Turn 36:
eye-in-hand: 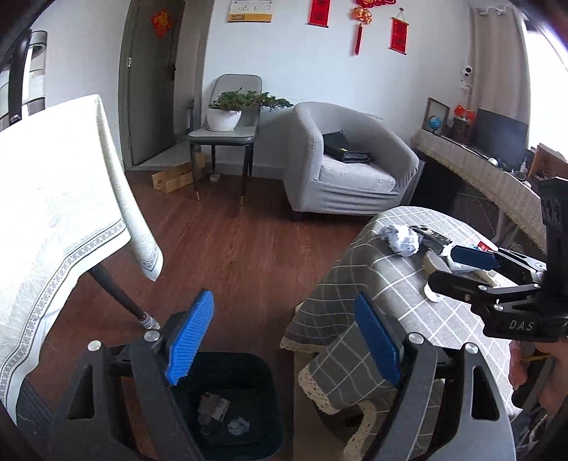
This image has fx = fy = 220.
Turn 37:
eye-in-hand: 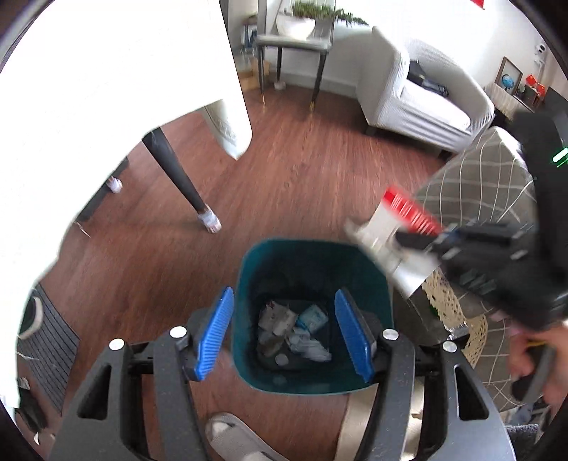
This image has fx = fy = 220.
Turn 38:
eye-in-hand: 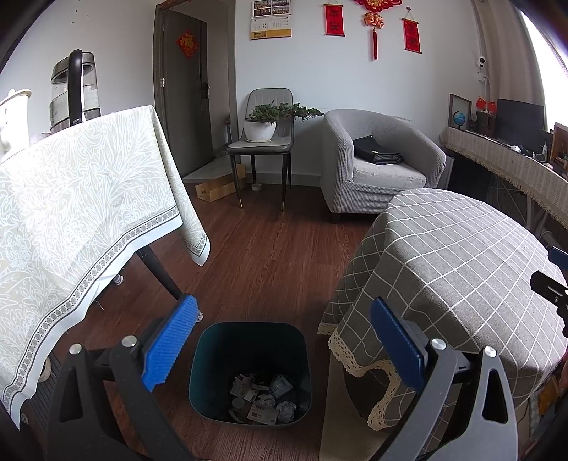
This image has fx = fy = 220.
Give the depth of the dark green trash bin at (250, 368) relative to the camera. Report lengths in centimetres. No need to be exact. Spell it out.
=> Fifty-five centimetres
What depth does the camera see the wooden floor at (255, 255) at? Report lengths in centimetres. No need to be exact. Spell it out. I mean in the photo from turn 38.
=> One hundred seven centimetres
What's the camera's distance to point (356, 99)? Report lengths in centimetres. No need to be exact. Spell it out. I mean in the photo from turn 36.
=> One hundred thirty-one centimetres
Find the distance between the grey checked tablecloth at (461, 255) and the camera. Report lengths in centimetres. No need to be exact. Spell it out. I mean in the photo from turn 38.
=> Twenty-three centimetres
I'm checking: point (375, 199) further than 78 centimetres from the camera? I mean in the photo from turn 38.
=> Yes
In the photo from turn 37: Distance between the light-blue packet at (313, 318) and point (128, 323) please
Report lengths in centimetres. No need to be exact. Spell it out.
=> Fifty-two centimetres
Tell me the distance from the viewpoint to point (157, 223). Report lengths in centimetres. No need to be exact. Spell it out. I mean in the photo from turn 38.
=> Forty-one centimetres
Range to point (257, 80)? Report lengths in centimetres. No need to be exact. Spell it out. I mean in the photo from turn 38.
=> One hundred thirty-nine centimetres
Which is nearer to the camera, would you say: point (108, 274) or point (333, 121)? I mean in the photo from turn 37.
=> Point (108, 274)
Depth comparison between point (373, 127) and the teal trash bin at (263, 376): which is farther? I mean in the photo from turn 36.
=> Point (373, 127)
